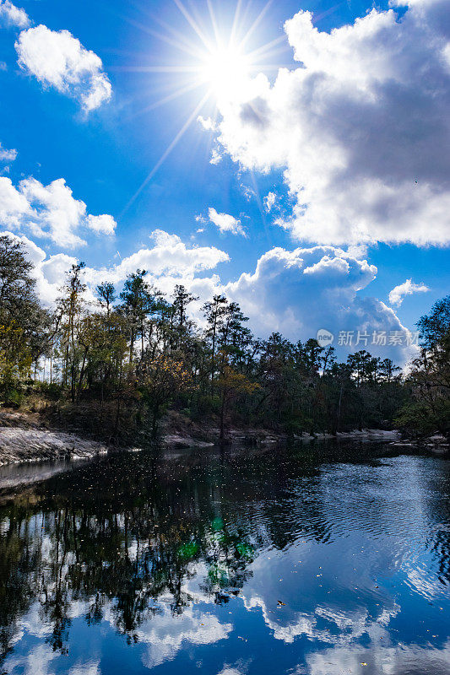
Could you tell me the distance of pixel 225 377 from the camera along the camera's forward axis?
2266 inches

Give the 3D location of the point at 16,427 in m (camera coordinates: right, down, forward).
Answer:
(-19.55, 8.43, 33.38)

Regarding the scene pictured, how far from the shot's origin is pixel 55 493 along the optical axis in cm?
1989

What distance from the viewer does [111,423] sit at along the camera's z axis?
148 feet

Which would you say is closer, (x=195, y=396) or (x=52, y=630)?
(x=52, y=630)

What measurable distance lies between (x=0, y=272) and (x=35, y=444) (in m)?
19.3

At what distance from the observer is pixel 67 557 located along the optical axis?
1119 centimetres

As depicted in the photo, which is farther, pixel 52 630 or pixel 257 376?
pixel 257 376

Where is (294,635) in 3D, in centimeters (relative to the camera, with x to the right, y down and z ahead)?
(150, 645, 770)

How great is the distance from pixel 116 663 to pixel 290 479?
71.3 feet

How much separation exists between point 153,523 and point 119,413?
32.3 m

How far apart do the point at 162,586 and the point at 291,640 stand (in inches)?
146

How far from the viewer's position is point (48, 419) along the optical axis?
38812 millimetres

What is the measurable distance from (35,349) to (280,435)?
49321 mm

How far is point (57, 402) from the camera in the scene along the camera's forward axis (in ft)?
134

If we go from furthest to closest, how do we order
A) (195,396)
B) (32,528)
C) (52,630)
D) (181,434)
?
(195,396) > (181,434) > (32,528) > (52,630)

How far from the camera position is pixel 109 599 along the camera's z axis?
874 centimetres

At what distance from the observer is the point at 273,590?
977 centimetres

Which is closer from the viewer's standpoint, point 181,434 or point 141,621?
point 141,621

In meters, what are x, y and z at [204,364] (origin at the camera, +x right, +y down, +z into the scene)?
(-3.70, 5.01, 65.00)

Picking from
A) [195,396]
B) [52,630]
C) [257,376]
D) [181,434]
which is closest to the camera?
[52,630]

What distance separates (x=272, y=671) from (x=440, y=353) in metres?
42.5

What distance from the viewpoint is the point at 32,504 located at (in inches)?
685
